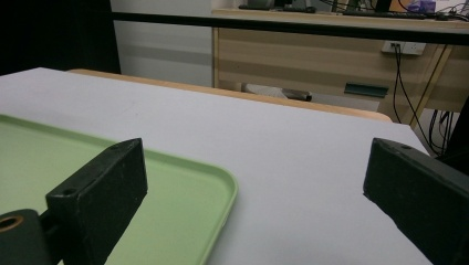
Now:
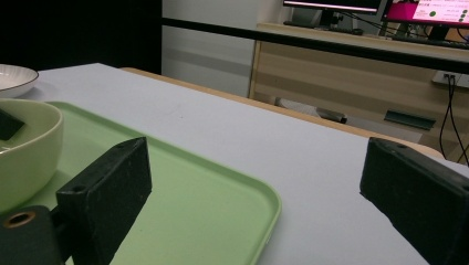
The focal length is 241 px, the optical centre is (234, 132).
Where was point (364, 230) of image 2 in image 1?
[318, 197]
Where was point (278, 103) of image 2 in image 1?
[244, 88]
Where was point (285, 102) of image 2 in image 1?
[251, 86]
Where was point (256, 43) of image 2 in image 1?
[213, 30]
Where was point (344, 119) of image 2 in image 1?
[309, 97]
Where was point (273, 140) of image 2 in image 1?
[231, 125]
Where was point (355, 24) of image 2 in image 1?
[308, 3]
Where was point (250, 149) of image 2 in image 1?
[208, 137]
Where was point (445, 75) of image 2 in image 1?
[391, 44]
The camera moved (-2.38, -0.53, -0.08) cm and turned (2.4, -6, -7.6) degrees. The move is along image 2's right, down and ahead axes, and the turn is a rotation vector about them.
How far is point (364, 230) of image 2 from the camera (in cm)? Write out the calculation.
In image 1: (318, 197)
Lens distortion: small
Corrected for the turn = (318, 197) rotated by (-2.4, 6, 7.6) degrees = (338, 224)
Parallax in x = 338 − 364 = -26 px
Pixels from centre = 338 − 234 = 104 px
Depth = (focal length × move right − pixels from centre × move ahead) / parallax = (241 × (-2.38) − 104 × (-0.08)) / (-26) = (-573.58 − (-8.32)) / (-26) = -565.26 / (-26) = 21.7 cm
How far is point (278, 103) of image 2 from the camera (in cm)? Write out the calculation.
In image 1: (244, 88)
Lens distortion: small
Corrected for the turn = (244, 88) rotated by (-2.4, 6, 7.6) degrees = (274, 101)
Parallax in x = 274 − 278 = -4 px, too small to triangulate
Depth by eye ≈ 197.7 cm
